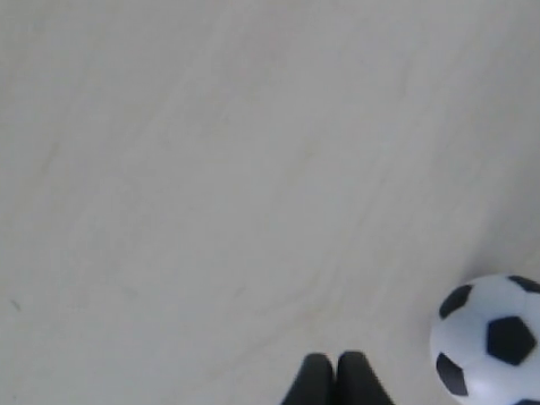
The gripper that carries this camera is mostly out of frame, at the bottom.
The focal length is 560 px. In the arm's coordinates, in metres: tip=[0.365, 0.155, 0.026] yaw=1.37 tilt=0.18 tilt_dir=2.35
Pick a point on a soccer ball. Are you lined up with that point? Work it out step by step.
Soccer ball: at (504, 340)
Going straight down, the gripper lands at: (323, 335)
Gap right in the image ≈ 0.038 m
Gap up in the image ≈ 0.011 m
Image right, in the arm's axes = (cos(yaw), sin(yaw)) = (cos(1.37), sin(1.37)) = (0.199, 0.980)
Image up, in the arm's axes = (-sin(yaw), cos(yaw)) = (-0.980, 0.199)
Move = gap right · image right + gap up · image up = 0.038 · (0.199, 0.980) + 0.011 · (-0.980, 0.199) = (-0.003, 0.039) m
New position = tip + move = (0.365, 0.155) + (-0.003, 0.039) = (0.362, 0.194) m
Length of the move = √((-0.003)² + 0.039²) = 0.039 m
Lined up (within 0.02 m)? 0.039 ≥ 0.02, so no
